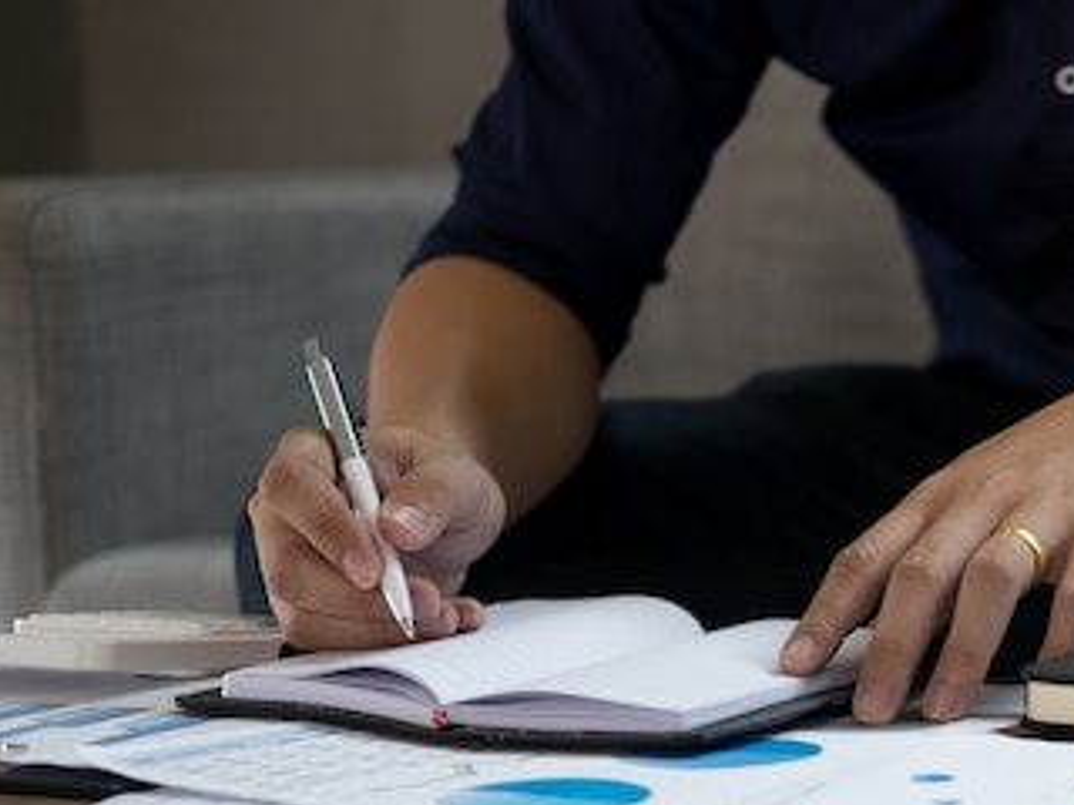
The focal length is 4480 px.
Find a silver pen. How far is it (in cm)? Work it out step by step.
Pixel: (357, 477)
Opposite edges: (310, 340), (411, 638)
Size in pixels = sqrt((411 - 310)^2 + (638 - 340)^2) = 315 px
Physical size ≈ 11.7 cm
Depth = focal length * physical size / size in pixels = 4480 * 11.7 / 315 = 166.4 cm
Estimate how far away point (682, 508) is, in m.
1.98
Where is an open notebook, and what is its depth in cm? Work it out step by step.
Pixel: (552, 679)
Opposite edges: (182, 699), (854, 672)
Size in pixels = sqrt((854 - 182)^2 + (699 - 672)^2) = 673 px
Physical size ≈ 23.1 cm
Depth = focal length * physical size / size in pixels = 4480 * 23.1 / 673 = 153.8 cm
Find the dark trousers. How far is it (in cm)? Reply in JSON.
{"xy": [897, 427], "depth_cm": 210.6}
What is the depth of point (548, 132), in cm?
204.8
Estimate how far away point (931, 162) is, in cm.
208.6
